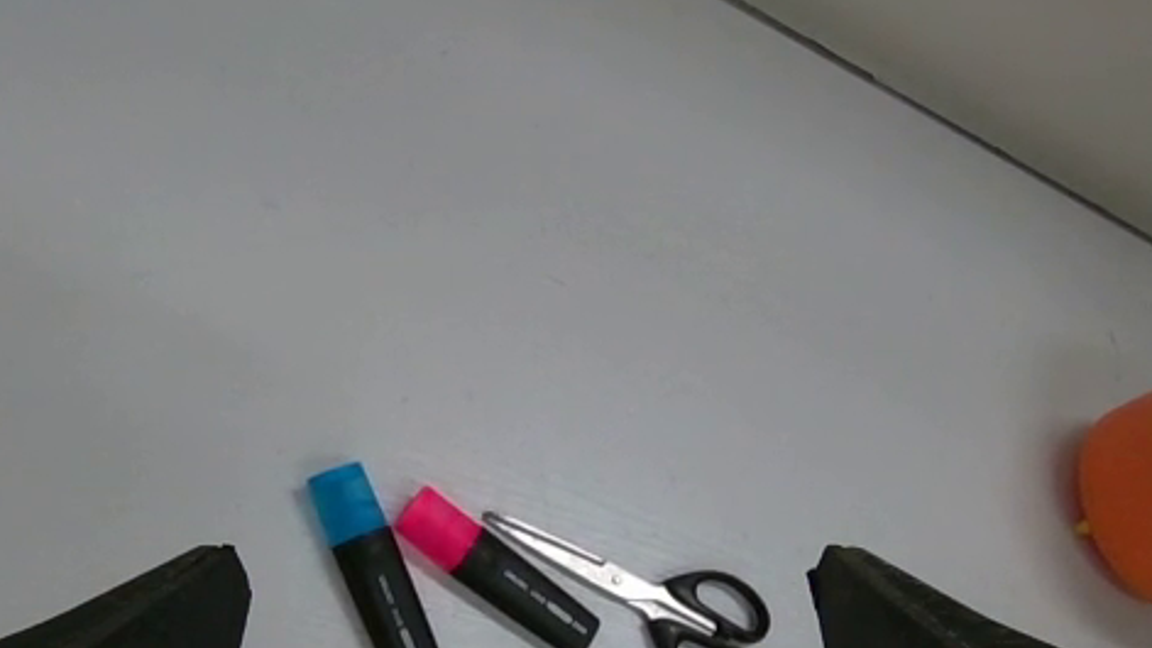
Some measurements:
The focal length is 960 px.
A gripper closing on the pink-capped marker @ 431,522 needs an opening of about 3 cm.
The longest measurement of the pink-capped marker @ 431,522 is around 10 cm.
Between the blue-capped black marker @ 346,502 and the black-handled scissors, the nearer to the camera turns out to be the blue-capped black marker.
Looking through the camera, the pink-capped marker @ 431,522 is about 42 cm away.
